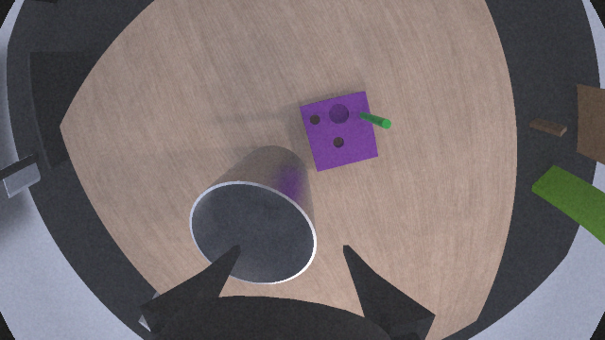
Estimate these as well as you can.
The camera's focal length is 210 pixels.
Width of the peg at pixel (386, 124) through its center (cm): 0.7
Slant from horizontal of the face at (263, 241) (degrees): 87
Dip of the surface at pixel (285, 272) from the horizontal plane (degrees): 89
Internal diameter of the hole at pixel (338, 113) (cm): 2.1
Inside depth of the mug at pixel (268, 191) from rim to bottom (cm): 11.4
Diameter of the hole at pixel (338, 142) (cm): 1.2
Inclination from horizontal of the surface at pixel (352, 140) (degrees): 0
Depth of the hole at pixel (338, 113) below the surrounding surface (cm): 0.8
